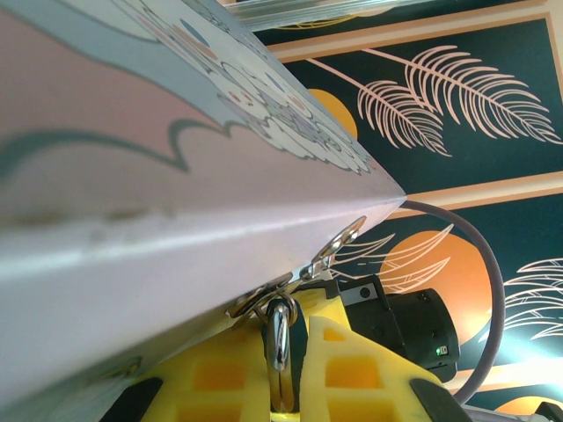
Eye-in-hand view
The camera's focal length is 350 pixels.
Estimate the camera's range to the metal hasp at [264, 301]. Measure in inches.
The metal hasp at [264, 301] sits about 3.3 inches away.
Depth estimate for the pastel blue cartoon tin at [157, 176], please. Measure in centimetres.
Somewhere near 4.2 centimetres.
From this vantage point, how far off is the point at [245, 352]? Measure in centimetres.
Roughly 7.5 centimetres.
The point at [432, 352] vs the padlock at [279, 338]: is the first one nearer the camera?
No
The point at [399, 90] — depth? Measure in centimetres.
Around 69.8 centimetres.
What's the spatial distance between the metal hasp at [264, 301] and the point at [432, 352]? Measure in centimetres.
That's roughly 20.6 centimetres.
